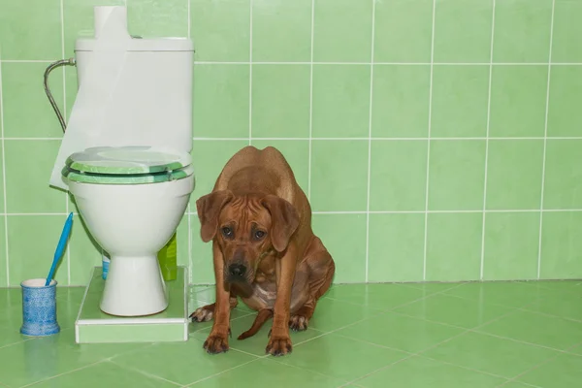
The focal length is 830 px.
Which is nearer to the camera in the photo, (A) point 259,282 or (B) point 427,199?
(A) point 259,282

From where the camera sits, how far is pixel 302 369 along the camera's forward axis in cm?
268

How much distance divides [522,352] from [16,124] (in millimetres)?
2166

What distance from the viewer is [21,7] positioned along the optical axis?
131 inches

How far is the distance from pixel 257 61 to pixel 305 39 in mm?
219

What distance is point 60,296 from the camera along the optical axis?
3.43m

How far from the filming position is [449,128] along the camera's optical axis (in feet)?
11.9

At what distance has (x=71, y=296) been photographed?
3.44 meters

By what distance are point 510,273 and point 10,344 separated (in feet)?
7.07

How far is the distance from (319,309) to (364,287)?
15.2 inches

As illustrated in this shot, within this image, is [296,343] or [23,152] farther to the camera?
[23,152]

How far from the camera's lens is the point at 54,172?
3.33 m

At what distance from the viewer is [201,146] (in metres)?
3.52

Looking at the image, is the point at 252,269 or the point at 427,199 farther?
the point at 427,199

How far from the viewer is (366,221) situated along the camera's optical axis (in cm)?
365

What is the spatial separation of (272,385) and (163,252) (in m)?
1.06

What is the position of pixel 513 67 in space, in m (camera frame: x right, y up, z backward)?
(0.96, 0.55, -3.60)

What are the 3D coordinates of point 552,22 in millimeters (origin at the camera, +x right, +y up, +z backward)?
(1124, 736, -3586)

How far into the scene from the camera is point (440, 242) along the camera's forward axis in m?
3.71

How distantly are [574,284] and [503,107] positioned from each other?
33.6 inches

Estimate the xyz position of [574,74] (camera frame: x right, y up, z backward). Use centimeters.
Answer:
(124, 52, -363)
